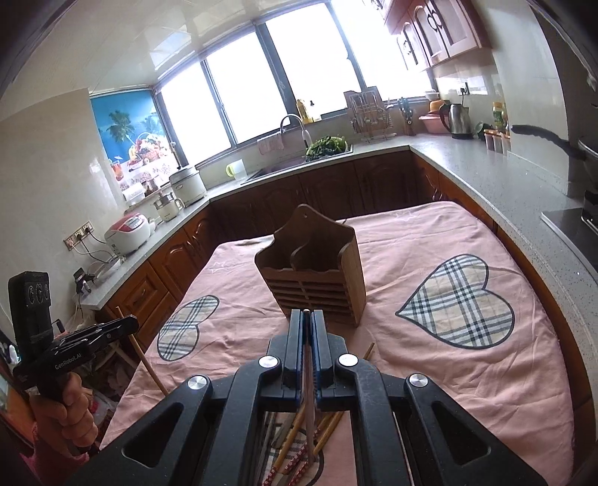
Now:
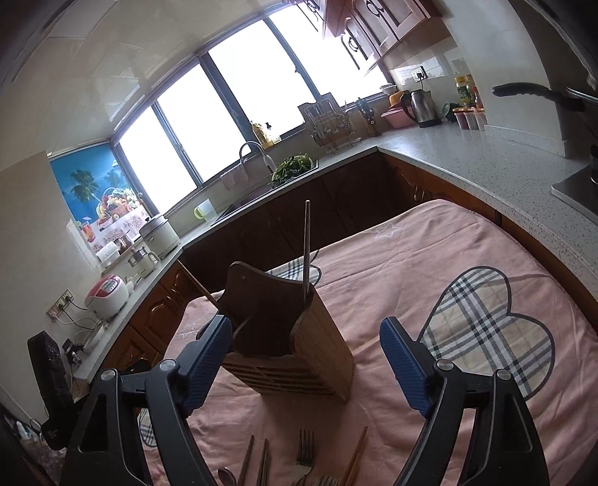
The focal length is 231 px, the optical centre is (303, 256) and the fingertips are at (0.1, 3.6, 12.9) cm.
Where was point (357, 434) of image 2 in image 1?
[366, 346]
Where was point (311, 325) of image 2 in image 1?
[350, 253]
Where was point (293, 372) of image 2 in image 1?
[329, 287]
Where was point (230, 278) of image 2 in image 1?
[295, 215]
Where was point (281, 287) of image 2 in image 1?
[330, 227]
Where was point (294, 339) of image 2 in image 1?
[341, 257]
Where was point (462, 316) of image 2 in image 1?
[449, 283]
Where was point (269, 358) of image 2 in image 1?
[316, 272]
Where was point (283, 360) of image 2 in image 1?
[326, 274]
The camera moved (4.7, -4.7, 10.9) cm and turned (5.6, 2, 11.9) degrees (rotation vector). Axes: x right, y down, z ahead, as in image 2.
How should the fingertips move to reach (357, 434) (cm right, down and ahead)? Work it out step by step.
Same point in image 1: (366, 346)
Lens distortion: too large to triangulate
Depth by eye ≈ 19.0 cm
Right of the camera ≈ 5.8 cm
Down from the camera ≈ 19.4 cm
Offset = (right, down, depth) − fingertips = (5.8, 19.4, 19.0) − (0.1, 3.6, 12.9) = (5.7, 15.8, 6.1) cm
Between the fingers? no
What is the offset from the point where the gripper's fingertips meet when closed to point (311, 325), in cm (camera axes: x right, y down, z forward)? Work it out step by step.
Same point in image 1: (350, 253)
Lens distortion: small
Without the rotation = (350, 253) rotated by (-5.6, -2, -11.9) degrees = (342, 267)
Parallax in y = 267 − 325 = -58 px
Pixels from centre = 267 − 256 = 11 px
Depth = (focal length × move down − pixels from centre × move ahead) ÷ parallax = (231 × (-4.7) − 11 × 10.9) ÷ (-58) = (-1085.7 − 119.9) ÷ (-58) = -1205.6 ÷ (-58) = 20.8 cm
Right of the camera ≈ 0.7 cm
Down from the camera ≈ 6.4 cm
Offset = (right, down, depth) − fingertips = (0.7, 6.4, 20.8) − (0.1, 3.6, 12.9) = (0.6, 2.8, 7.9) cm
Between the fingers? no
